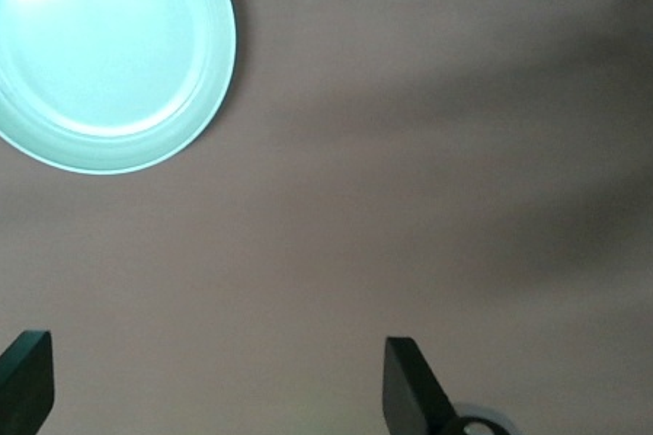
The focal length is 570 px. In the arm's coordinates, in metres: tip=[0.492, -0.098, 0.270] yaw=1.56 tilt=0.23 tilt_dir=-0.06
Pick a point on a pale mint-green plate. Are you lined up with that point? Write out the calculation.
Pale mint-green plate: at (86, 13)
Going straight down, the gripper lands at: (244, 121)
Error right in the picture ≈ -0.108 m
Error up in the picture ≈ 0.083 m
Picture right, in the arm's axes = (cos(yaw), sin(yaw)) = (cos(1.56), sin(1.56)) = (0.011, 1.000)
Picture up, in the arm's axes = (-sin(yaw), cos(yaw)) = (-1.000, 0.011)
Move = error right × picture right + error up × picture up = -0.108 × (0.011, 1.000) + 0.083 × (-1.000, 0.011) = (-0.084, -0.107) m
New position = tip + move = (0.492, -0.098) + (-0.084, -0.107) = (0.408, -0.205) m
Length of the move = √((-0.084)² + (-0.107)²) = 0.136 m
Lined up (within 0.02 m)? 0.136 ≥ 0.02, so no
